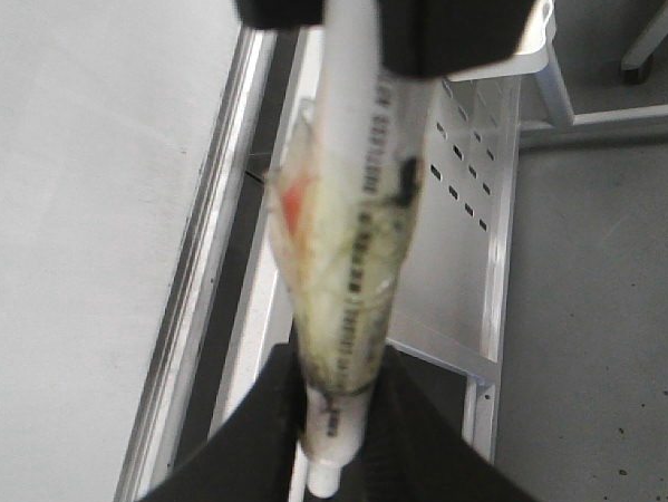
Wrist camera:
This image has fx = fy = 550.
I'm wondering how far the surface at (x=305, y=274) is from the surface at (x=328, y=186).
About 16mm.
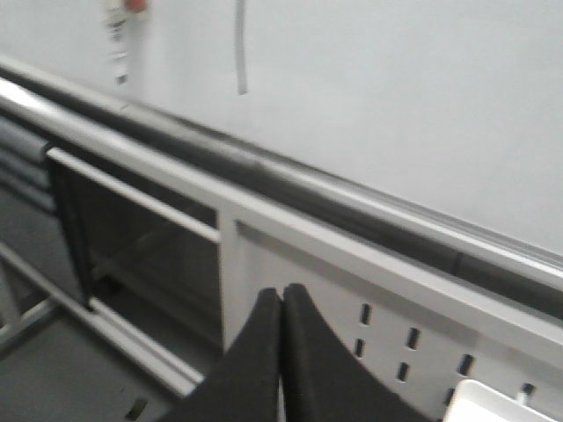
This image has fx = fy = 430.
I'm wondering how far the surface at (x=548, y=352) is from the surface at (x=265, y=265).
About 224mm.
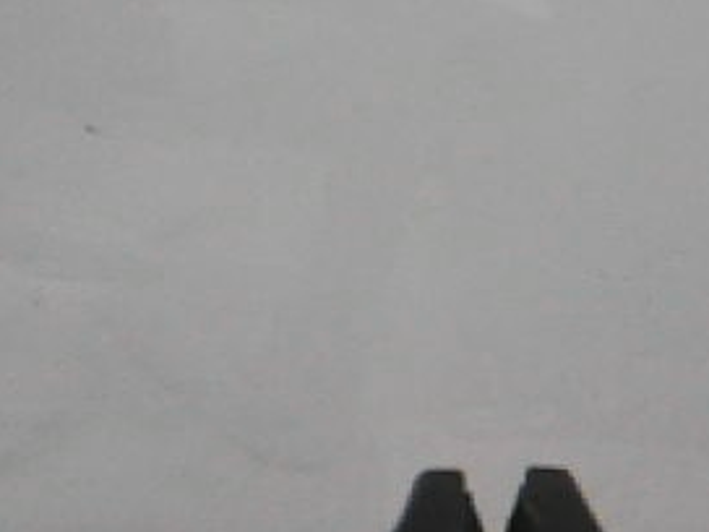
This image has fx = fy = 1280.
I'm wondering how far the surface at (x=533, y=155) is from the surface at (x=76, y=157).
About 72mm.
